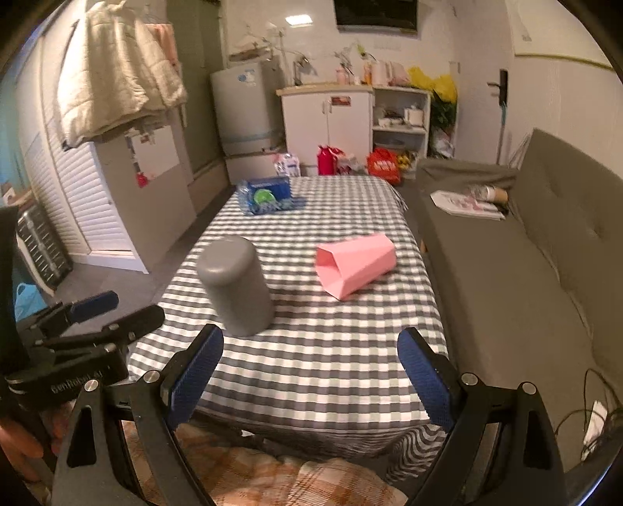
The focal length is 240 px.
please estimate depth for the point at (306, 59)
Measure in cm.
Depth: 160.8 centimeters.
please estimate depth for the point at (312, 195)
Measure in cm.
Depth: 54.5 centimeters.
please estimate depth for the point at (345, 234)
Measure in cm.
Depth: 41.4 centimeters.
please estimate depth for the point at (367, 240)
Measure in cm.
Depth: 30.7 centimeters.
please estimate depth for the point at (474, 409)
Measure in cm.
Depth: 5.3 centimeters.
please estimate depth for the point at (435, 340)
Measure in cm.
Depth: 24.0 centimeters.
